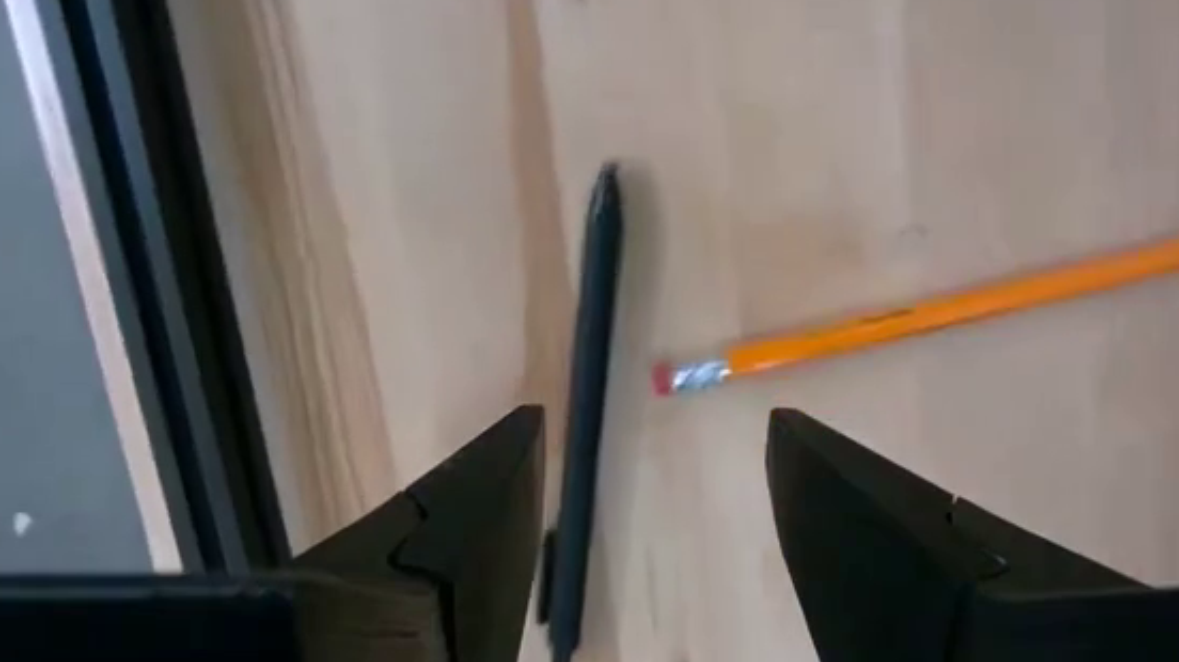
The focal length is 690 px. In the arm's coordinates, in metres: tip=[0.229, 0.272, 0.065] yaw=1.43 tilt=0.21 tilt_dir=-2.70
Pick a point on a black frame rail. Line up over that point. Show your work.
Black frame rail: at (161, 253)
Spot straight below the gripper: (677, 343)
Gap right in the picture ≈ -0.136 m
Gap up in the picture ≈ 0.025 m
Picture right, in the arm's axes = (cos(yaw), sin(yaw)) = (cos(1.43), sin(1.43)) = (0.140, 0.990)
Picture up, in the arm's axes = (-sin(yaw), cos(yaw)) = (-0.990, 0.140)
Move = gap right × picture right + gap up × picture up = -0.136 × (0.140, 0.990) + 0.025 × (-0.990, 0.140) = (-0.044, -0.131) m
New position = tip + move = (0.229, 0.272) + (-0.044, -0.131) = (0.185, 0.141) m
Distance to move = √((-0.044)² + (-0.131)²) = 0.138 m
Lined up before the move (within 0.02 m)? 0.138 ≥ 0.02, so no
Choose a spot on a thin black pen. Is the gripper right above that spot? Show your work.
Thin black pen: at (584, 393)
Spot straight below the gripper: (677, 343)
Gap right in the picture ≈ -0.024 m
Gap up in the picture ≈ -0.013 m
Picture right, in the arm's axes = (cos(yaw), sin(yaw)) = (cos(1.43), sin(1.43)) = (0.140, 0.990)
Picture up, in the arm's axes = (-sin(yaw), cos(yaw)) = (-0.990, 0.140)
Move = gap right × picture right + gap up × picture up = -0.024 × (0.140, 0.990) + (-0.013) × (-0.990, 0.140) = (0.010, -0.026) m
New position = tip + move = (0.229, 0.272) + (0.010, -0.026) = (0.239, 0.246) m
Distance to move = √(0.010² + (-0.026)²) = 0.028 m
Lined up (within 0.02 m)? 0.028 ≥ 0.02, so no
